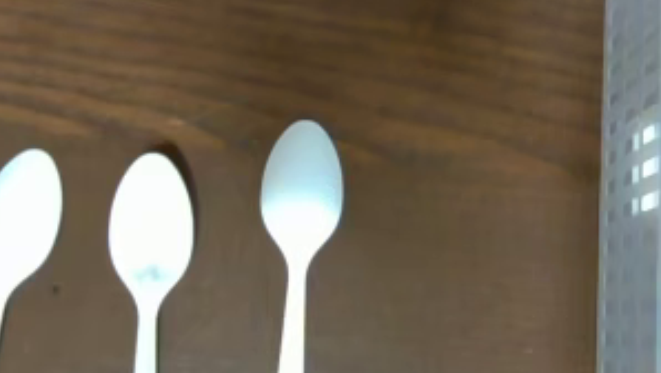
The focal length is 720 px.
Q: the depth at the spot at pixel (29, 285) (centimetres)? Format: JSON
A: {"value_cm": 32}
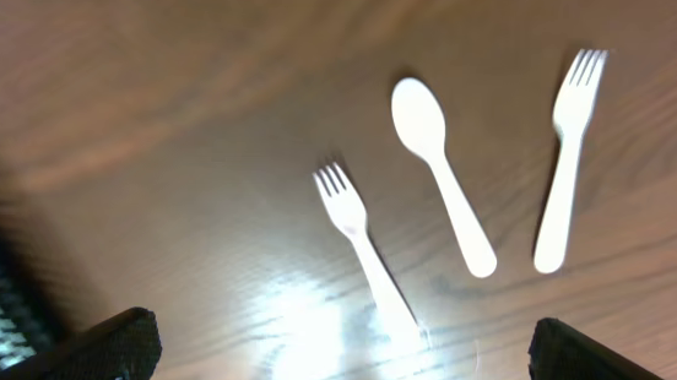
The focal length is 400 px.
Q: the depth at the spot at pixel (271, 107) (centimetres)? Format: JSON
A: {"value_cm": 28}
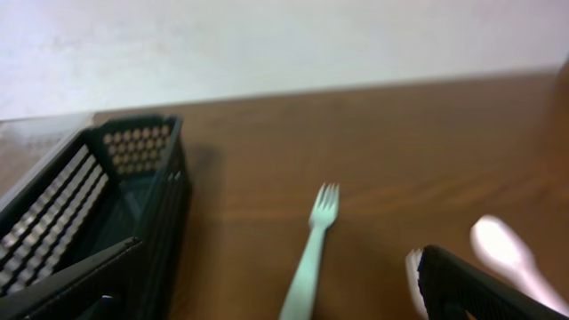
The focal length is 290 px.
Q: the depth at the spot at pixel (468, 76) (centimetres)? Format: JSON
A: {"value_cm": 58}
